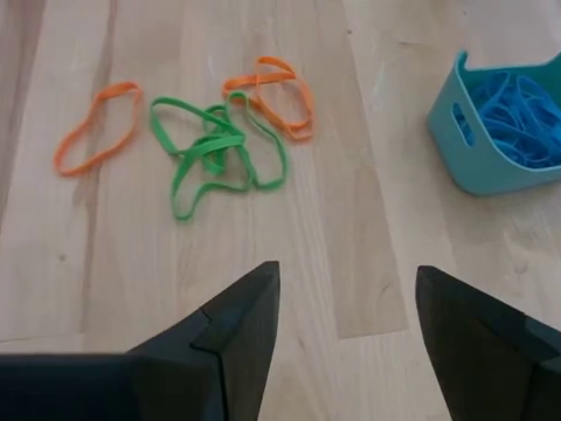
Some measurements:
Let me know the depth of the point at (x=395, y=382). Round it.
9 in
Under 4.9 in from the camera, the point at (x=494, y=337)? Write 1 for yes and 0 for no.
1
the depth at the point at (x=119, y=77)? Round it.
11 in
How far does the point at (x=327, y=385) lie from the point of view of this shot? Round it.
8 in
Judging from the image, how far is the point at (x=327, y=385) from the point at (x=374, y=29)? Round it.
12 in
